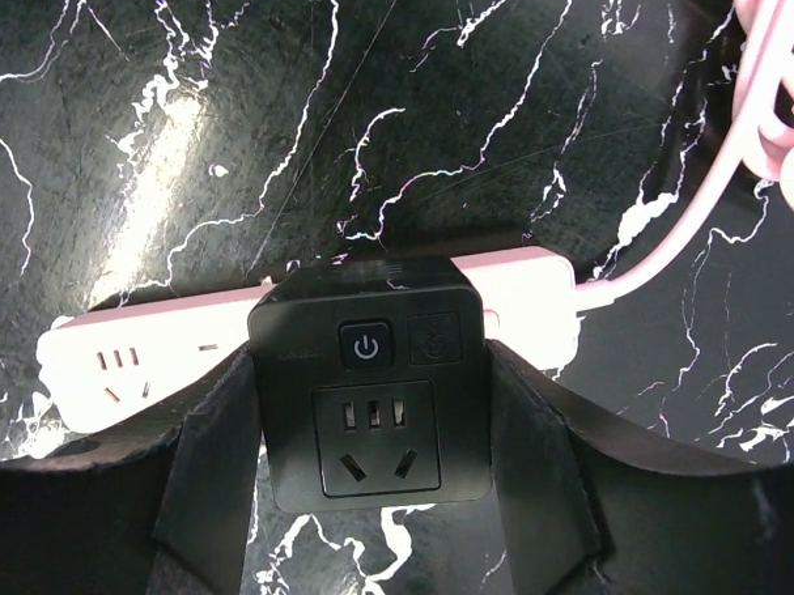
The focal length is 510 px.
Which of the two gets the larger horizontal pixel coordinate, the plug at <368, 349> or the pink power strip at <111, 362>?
The plug
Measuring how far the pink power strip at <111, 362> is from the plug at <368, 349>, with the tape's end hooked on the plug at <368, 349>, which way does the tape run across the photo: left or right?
Left
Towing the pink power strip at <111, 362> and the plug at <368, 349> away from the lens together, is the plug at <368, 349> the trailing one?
Yes
